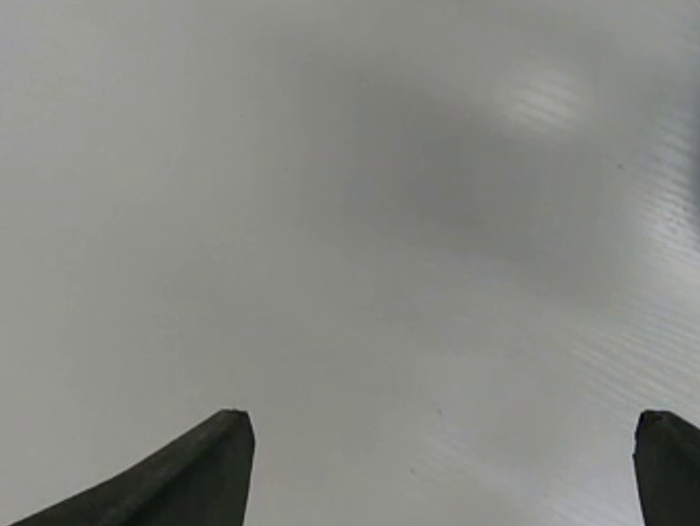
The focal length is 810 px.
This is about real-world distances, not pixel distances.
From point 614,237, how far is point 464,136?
74 millimetres

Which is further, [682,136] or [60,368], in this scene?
[60,368]

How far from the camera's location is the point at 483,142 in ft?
1.082

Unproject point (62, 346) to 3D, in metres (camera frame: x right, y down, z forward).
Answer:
(-0.137, 0.041, 0.407)

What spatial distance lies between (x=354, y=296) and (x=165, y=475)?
0.823ft

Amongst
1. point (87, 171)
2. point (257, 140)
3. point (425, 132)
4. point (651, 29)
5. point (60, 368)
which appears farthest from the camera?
point (60, 368)

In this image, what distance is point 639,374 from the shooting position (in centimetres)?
32.9

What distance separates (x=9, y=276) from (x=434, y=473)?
0.223 meters

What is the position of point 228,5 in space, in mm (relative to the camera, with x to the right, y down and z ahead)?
(-49, -106, 350)

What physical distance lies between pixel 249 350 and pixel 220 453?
251 mm

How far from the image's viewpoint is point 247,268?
371 mm

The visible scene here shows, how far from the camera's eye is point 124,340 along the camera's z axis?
0.397m

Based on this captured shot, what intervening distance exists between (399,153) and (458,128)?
0.027 meters

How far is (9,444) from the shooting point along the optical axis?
42.8cm

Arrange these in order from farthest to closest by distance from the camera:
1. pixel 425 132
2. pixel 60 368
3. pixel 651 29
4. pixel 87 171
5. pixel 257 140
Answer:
pixel 60 368 > pixel 87 171 > pixel 257 140 > pixel 425 132 > pixel 651 29

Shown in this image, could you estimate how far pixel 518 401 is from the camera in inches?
13.64

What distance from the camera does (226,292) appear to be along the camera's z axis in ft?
1.234

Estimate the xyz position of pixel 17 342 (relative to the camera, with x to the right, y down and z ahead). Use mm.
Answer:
(-160, 39, 414)

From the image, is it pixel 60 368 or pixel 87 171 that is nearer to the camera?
pixel 87 171

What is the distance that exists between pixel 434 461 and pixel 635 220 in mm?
140

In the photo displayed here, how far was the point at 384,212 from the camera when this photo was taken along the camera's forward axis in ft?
1.139

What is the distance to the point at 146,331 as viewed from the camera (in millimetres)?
392

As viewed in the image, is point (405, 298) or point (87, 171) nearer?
point (405, 298)
